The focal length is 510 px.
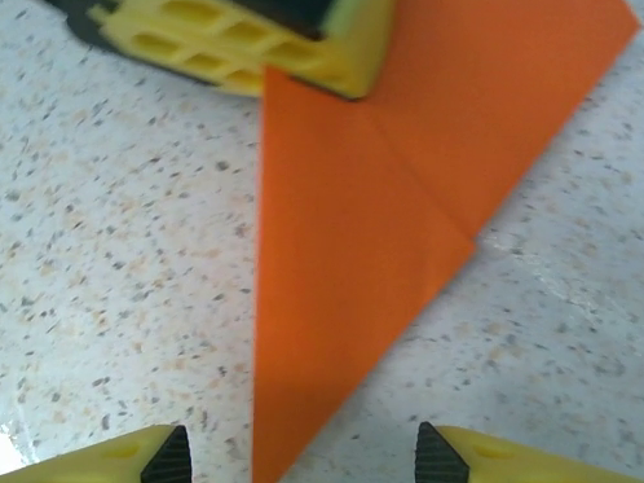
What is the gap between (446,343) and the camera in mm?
150

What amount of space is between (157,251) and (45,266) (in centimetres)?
3.6

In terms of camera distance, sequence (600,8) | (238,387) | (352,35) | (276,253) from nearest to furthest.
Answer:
1. (352,35)
2. (276,253)
3. (238,387)
4. (600,8)

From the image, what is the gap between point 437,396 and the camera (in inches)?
5.69

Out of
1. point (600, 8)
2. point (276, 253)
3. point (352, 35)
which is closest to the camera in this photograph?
point (352, 35)

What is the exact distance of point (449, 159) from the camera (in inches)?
5.73

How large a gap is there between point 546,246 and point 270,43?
0.107m

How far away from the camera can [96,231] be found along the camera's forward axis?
0.160 m

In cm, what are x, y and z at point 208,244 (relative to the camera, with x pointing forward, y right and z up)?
(15.9, -3.6, -0.1)

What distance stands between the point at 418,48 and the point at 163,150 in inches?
3.46

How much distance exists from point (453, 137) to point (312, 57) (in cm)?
5.6

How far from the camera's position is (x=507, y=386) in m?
0.146

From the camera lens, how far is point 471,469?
71 millimetres

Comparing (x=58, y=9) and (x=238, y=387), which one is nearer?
(x=58, y=9)

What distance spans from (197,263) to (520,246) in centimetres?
10.1

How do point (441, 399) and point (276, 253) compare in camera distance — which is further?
point (441, 399)

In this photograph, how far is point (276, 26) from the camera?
95 mm

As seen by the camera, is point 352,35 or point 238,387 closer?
point 352,35

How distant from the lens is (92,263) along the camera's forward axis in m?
0.156

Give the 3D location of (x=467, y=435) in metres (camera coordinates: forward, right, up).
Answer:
(0.084, 0.024, -0.032)

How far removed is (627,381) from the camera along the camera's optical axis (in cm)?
14.7

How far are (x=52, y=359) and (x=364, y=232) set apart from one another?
0.100 m

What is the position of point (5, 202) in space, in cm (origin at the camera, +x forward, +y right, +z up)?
(16.3, -10.5, 1.3)
